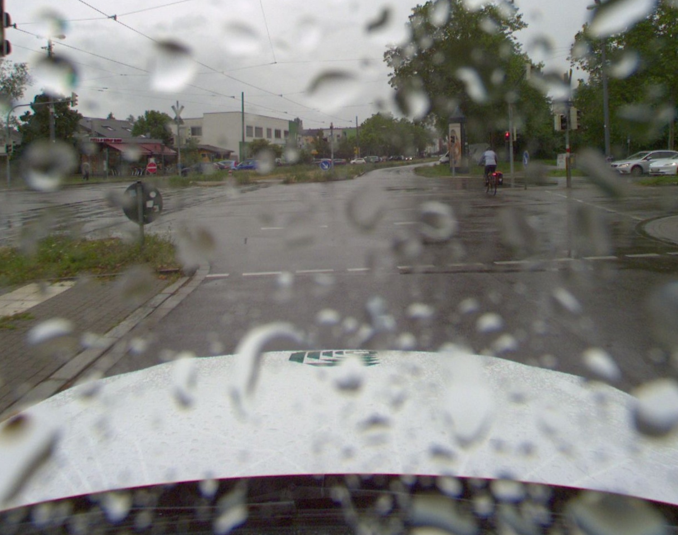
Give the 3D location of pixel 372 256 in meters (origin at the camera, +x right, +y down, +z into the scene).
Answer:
(0.49, -0.20, 8.35)

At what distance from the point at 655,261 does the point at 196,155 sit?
60.1m

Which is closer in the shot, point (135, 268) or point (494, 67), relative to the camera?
point (135, 268)

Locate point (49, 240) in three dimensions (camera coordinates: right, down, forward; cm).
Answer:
(-471, -45, 881)

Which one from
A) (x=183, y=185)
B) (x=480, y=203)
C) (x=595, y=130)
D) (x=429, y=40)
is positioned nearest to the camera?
(x=480, y=203)

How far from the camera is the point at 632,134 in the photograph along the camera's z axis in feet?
155

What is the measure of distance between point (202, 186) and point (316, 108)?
8015 mm

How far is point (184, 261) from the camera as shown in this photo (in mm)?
7444

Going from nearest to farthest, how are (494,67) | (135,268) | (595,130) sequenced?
(135,268) → (494,67) → (595,130)

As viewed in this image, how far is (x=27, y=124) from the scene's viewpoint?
46.3m

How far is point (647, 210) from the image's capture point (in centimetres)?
1333

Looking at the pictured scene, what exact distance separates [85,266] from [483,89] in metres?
42.2

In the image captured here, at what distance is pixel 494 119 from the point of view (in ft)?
165

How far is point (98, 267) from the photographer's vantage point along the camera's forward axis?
23.7 ft

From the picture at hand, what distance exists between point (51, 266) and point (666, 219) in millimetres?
11906

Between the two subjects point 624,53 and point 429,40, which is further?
point 429,40

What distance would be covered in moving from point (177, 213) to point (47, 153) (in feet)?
118

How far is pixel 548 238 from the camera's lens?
9.80m

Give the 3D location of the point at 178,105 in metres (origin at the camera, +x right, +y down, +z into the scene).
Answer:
(-10.31, -10.09, 32.95)

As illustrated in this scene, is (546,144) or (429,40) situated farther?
(546,144)

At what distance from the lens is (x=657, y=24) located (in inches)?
1320

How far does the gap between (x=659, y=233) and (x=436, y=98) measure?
36.1m

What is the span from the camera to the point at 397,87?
48.5 meters
